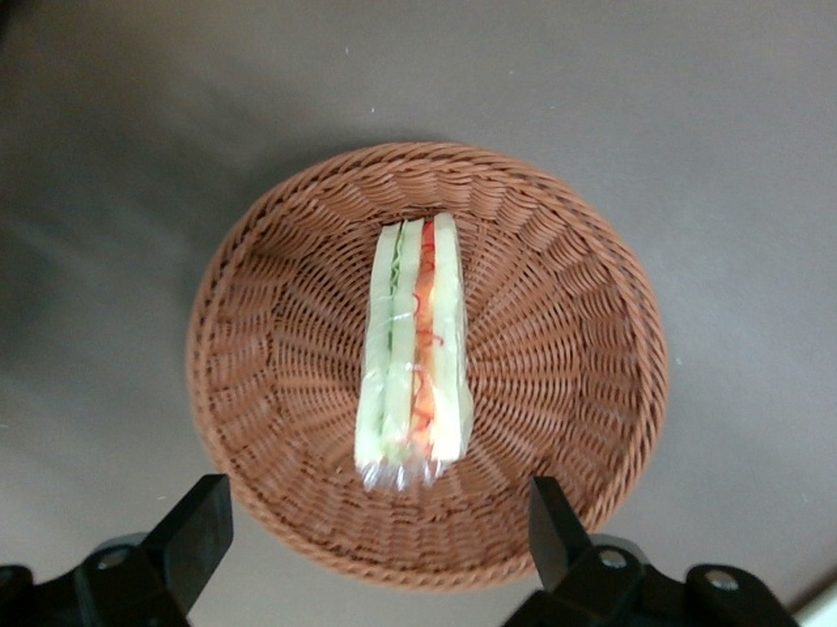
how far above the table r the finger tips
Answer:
The drop is 19.6 centimetres.
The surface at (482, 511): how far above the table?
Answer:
Its height is 2.1 centimetres.
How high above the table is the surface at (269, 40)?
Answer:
Its height is 0.0 centimetres.
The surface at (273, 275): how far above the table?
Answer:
Its height is 2.1 centimetres.
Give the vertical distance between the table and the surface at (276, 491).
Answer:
Its height is 4.1 centimetres.
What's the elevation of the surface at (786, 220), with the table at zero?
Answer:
Its height is 0.0 centimetres.
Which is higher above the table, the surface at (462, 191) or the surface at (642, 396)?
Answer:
It's the surface at (642, 396).
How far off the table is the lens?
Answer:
The camera is at 33.9 centimetres.
